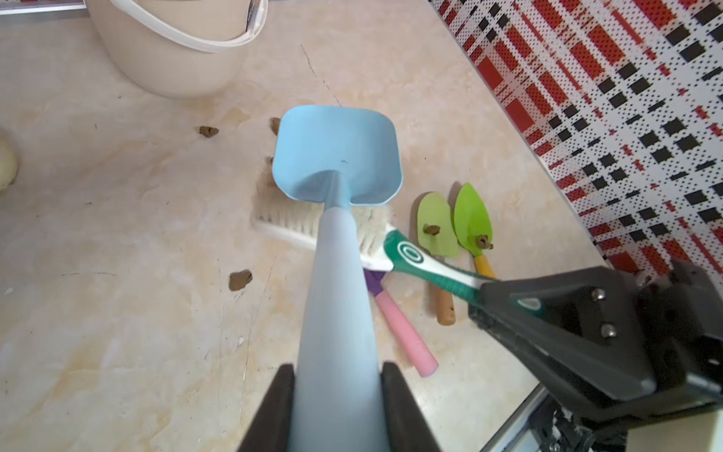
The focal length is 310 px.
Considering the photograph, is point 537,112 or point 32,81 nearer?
point 32,81

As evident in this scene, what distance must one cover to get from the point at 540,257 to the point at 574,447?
245 millimetres

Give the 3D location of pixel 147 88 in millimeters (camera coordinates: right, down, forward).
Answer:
(-275, -166, 367)

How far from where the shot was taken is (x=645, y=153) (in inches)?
22.70

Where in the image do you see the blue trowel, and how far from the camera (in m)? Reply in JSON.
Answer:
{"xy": [338, 154], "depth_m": 0.171}

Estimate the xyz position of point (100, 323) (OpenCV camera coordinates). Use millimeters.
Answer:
(-262, 90, 297)

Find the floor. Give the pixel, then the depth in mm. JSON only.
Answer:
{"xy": [79, 314], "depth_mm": 292}

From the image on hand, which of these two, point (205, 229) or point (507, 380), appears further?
point (507, 380)

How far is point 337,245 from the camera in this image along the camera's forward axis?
4.47 inches

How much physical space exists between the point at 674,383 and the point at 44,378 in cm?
45.1

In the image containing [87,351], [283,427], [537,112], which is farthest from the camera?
[537,112]

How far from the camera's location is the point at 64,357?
0.916ft

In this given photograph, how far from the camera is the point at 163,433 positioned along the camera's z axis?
29.4 cm

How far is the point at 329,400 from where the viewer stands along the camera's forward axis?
73mm

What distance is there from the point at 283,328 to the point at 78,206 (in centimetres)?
25.9

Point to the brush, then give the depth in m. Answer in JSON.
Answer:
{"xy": [415, 261], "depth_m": 0.192}

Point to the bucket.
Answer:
(156, 39)

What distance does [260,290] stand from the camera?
14.42 inches

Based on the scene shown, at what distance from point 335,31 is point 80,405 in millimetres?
598

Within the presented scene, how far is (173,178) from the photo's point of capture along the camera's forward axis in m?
0.364

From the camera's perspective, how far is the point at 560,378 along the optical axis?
195 mm
